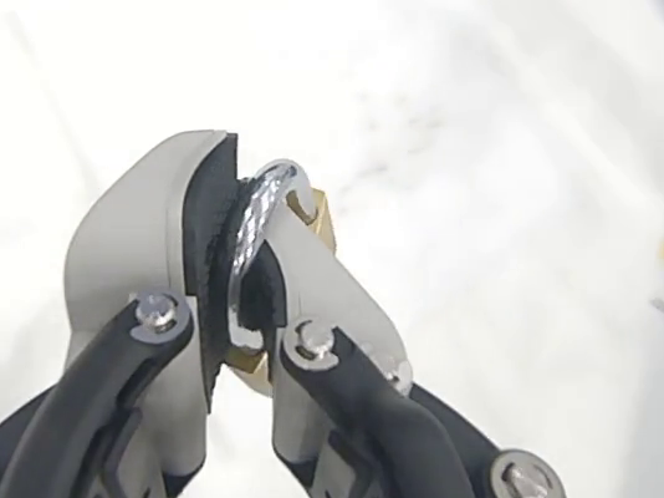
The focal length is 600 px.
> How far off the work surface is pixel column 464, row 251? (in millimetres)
0 millimetres
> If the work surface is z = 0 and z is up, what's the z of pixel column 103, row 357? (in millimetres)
134 millimetres
